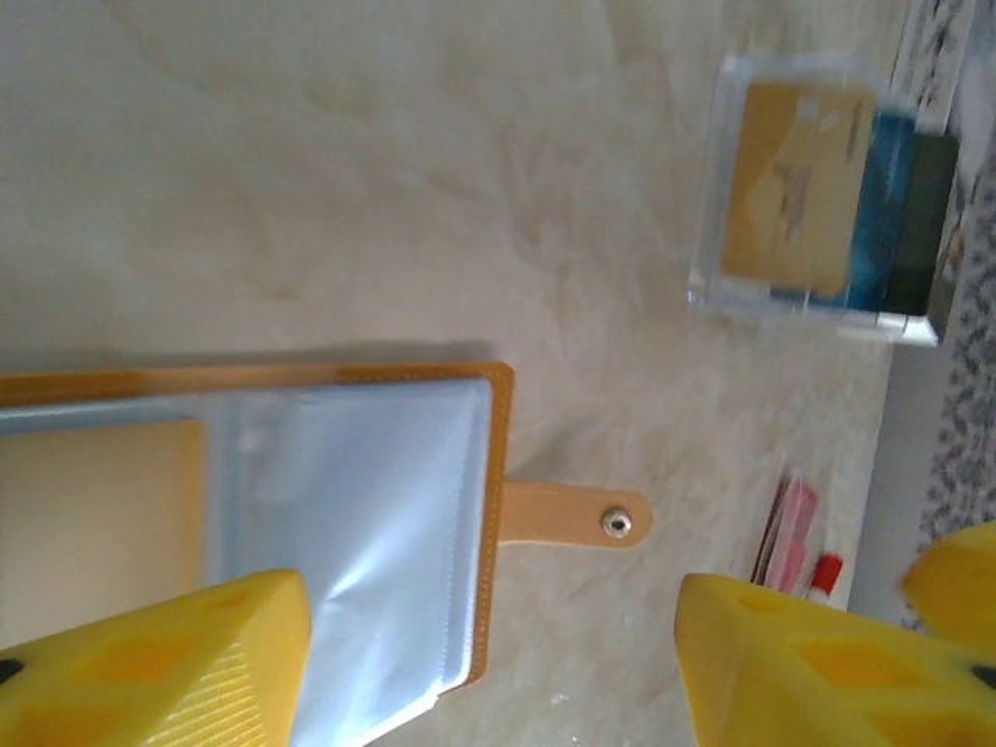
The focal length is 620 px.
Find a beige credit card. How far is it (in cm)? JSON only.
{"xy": [806, 133], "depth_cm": 26.3}
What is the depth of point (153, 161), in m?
0.12
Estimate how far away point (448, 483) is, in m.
0.17
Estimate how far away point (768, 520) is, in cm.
39.4
